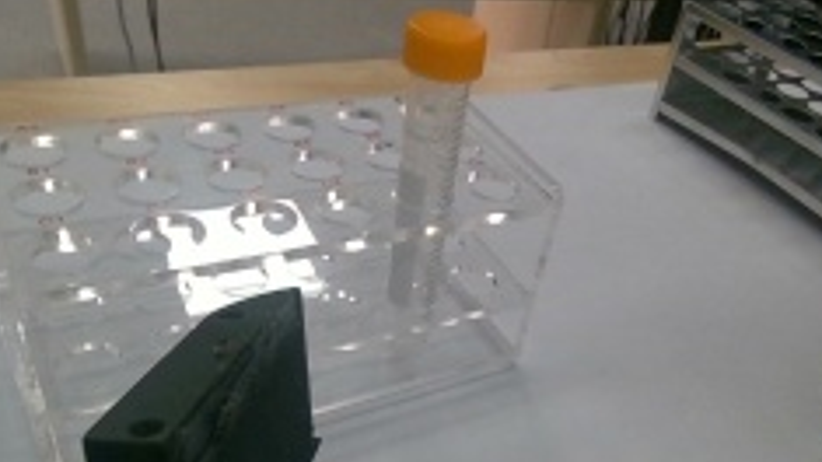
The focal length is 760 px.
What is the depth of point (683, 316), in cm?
32.3
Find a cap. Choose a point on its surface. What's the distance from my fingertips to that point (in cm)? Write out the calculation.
Where the fingertips would meet: at (563, 339), depth ≈ 11.2 cm
Cap: at (442, 36), depth ≈ 18.6 cm
Ahead = object depth − fingertip depth = 18.6 − 11.2 = 7.4 cm
Right of the fingertips ≈ -2.3 cm
Down from the fingertips ≈ -7.3 cm
Distance = √(ahead² + right² + down²) = √(7.4² + (-2.3)² + (-7.3)²) = 10.6 cm
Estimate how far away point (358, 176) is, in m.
0.227
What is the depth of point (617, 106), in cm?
47.7
